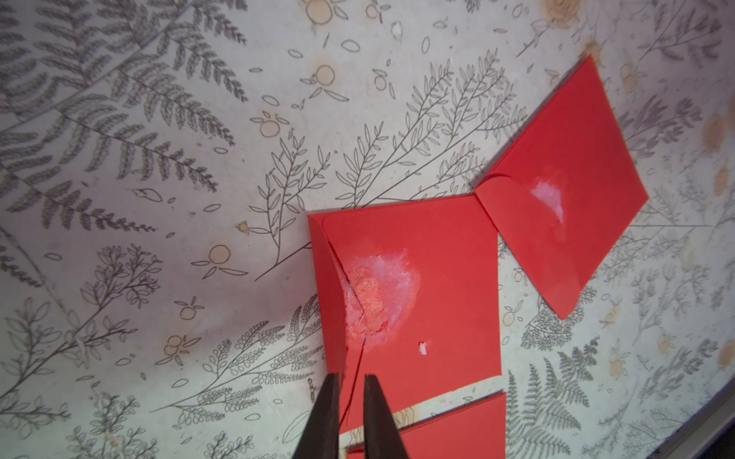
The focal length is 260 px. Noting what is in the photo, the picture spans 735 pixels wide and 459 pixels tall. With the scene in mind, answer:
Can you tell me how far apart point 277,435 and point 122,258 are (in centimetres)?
10.4

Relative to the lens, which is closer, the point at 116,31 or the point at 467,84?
the point at 116,31

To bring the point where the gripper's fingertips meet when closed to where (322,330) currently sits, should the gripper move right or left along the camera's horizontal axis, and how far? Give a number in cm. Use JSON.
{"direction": "left", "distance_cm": 1.8}

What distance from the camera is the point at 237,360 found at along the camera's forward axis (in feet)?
0.39

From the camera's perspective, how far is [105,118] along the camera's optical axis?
9.5cm

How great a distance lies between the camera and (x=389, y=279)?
0.438 feet

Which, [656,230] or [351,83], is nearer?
[351,83]

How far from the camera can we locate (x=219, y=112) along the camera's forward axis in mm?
104

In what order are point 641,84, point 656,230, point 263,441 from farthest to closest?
point 656,230, point 641,84, point 263,441

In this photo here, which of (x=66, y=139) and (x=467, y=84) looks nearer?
(x=66, y=139)

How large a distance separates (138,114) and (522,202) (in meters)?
0.19

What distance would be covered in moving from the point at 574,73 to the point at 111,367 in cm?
27.2

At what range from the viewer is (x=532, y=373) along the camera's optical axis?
0.17m

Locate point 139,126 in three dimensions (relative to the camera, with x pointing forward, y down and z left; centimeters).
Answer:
(9.8, -4.0, 8.3)

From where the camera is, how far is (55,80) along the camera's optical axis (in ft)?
0.29

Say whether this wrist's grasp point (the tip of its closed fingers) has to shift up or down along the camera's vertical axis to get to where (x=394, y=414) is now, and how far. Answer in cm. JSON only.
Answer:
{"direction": "down", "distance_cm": 4.4}

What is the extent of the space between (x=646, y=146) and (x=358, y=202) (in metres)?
0.21

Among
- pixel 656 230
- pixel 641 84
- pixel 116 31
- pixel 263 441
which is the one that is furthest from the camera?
pixel 656 230

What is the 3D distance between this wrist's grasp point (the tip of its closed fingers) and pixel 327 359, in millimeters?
39

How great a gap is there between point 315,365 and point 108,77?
0.457 feet

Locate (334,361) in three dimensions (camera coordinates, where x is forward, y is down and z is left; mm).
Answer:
(130, 58, 12)

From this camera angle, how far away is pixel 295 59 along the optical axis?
0.11m

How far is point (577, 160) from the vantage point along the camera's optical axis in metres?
0.16

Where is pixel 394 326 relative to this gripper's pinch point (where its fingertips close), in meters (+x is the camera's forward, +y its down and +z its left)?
(0.043, -0.006, -0.019)

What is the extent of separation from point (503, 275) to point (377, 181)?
9.8cm

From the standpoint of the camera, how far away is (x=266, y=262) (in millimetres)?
117

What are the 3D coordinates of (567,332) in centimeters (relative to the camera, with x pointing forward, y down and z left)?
(18.0, 6.2, -14.7)
